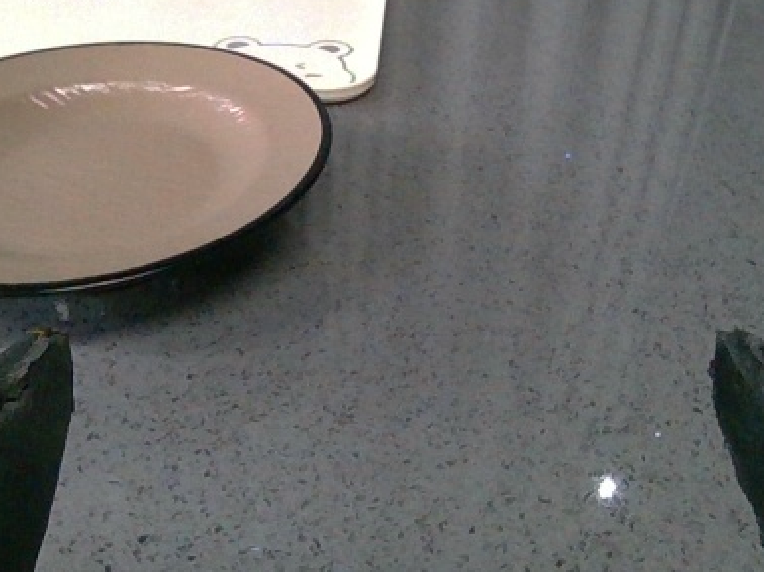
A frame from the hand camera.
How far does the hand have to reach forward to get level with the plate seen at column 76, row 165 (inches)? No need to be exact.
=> 11 inches
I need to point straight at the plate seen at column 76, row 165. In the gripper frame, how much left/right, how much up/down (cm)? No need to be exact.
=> 13 centimeters left; 12 centimeters down
